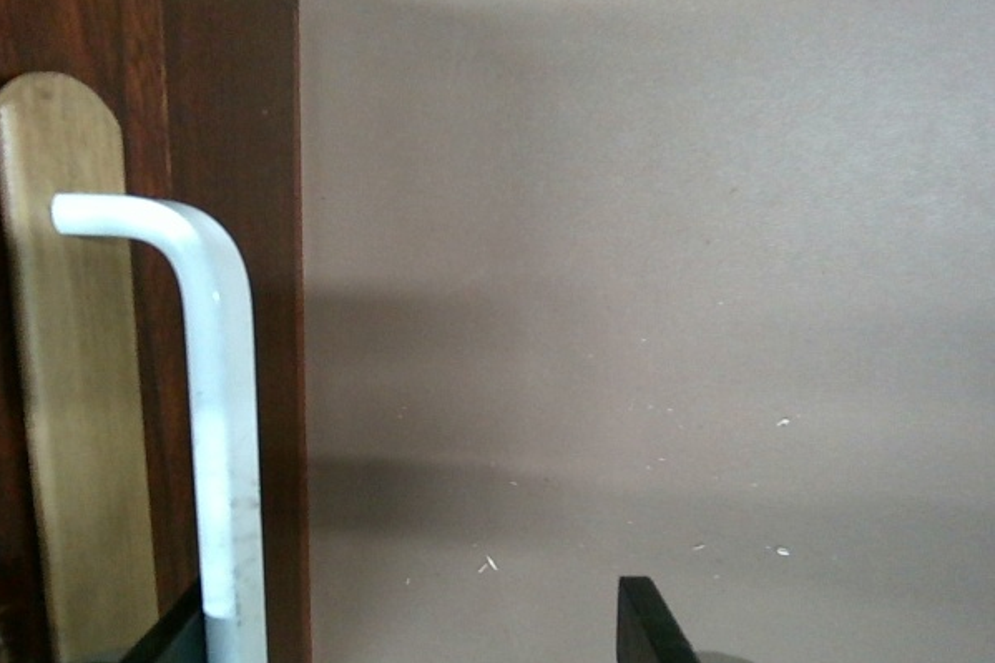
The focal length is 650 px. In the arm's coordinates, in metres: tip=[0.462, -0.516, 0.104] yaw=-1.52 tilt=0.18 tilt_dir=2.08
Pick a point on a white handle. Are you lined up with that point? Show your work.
White handle: at (203, 255)
Spot straight below the gripper: (487, 467)
Offset right in the image ≈ -0.029 m
Offset up in the image ≈ 0.090 m
Image right, in the arm's axes = (cos(yaw), sin(yaw)) = (cos(-1.52), sin(-1.52)) = (0.051, -0.999)
Image up, in the arm's axes = (-sin(yaw), cos(yaw)) = (0.999, 0.051)
Move = offset right × image right + offset up × image up = -0.029 × (0.051, -0.999) + 0.090 × (0.999, 0.051) = (0.088, 0.034) m
Target = tip + move = (0.462, -0.516) + (0.088, 0.034) = (0.550, -0.482) m
Distance to move = √(0.088² + 0.034²) = 0.094 m
Lined up (within 0.02 m)? 0.094 ≥ 0.02, so no
